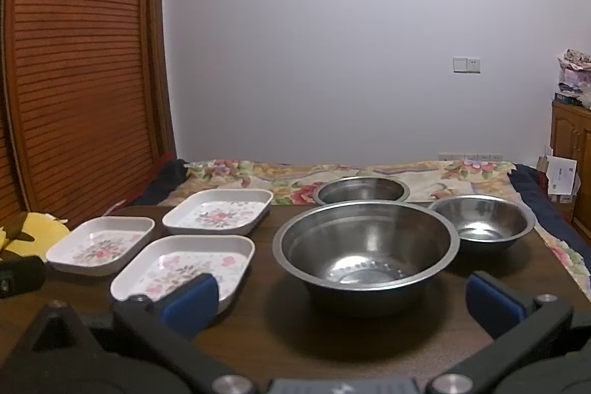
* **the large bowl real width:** 15.4cm
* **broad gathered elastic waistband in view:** no
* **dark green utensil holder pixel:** not found
